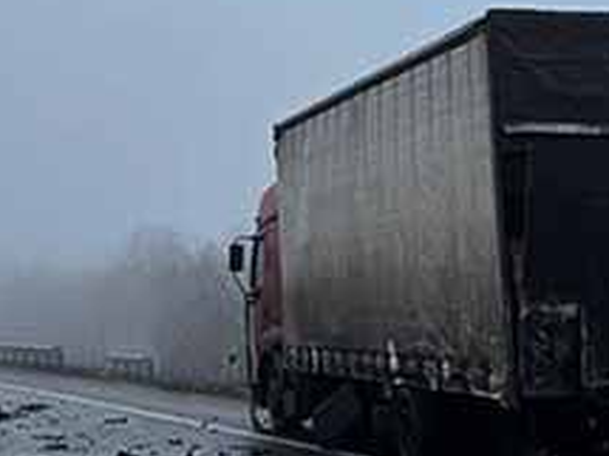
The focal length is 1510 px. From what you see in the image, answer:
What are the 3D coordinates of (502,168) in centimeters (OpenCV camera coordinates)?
(169, -51, 1302)

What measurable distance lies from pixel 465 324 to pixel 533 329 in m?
1.12

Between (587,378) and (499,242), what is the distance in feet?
4.40

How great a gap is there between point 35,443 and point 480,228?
888cm

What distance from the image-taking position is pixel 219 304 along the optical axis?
2596 inches

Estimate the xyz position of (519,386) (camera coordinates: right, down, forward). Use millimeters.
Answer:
(1779, 1316, 12690)

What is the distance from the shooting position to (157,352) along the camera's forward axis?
71711 mm

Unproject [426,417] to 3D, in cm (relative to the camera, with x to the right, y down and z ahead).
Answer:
(122, 191, 1532)

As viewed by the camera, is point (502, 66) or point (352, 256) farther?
point (352, 256)

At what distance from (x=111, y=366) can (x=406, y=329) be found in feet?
127

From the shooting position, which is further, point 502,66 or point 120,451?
point 120,451

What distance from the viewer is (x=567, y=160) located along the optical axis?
1271 centimetres

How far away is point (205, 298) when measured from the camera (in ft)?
224

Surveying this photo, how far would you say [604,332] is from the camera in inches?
507

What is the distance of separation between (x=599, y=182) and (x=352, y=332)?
508cm

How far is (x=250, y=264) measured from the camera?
895 inches

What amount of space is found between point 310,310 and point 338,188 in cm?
194

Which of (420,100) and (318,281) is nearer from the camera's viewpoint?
(420,100)

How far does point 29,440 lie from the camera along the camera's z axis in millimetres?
20555

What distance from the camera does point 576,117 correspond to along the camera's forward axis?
43.6 feet

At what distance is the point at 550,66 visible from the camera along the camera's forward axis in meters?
13.3

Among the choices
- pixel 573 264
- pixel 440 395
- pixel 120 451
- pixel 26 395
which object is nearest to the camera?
pixel 573 264

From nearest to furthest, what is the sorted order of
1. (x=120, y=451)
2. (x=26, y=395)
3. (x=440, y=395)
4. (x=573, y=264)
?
(x=573, y=264) → (x=440, y=395) → (x=120, y=451) → (x=26, y=395)
